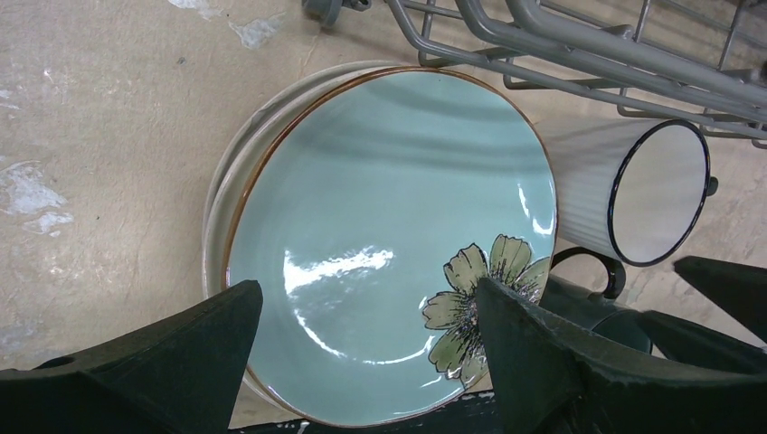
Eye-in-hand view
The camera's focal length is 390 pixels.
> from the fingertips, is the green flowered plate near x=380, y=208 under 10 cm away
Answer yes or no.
Yes
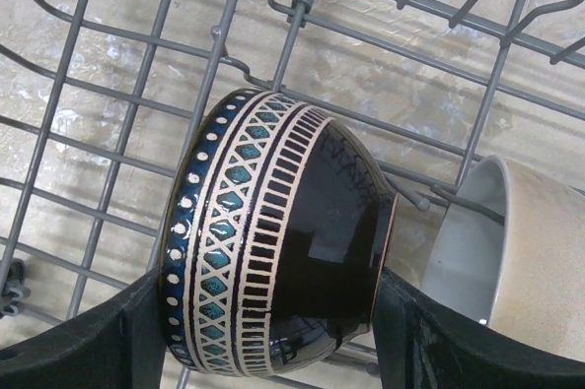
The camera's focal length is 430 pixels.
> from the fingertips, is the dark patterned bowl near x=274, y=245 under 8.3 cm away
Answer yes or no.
Yes
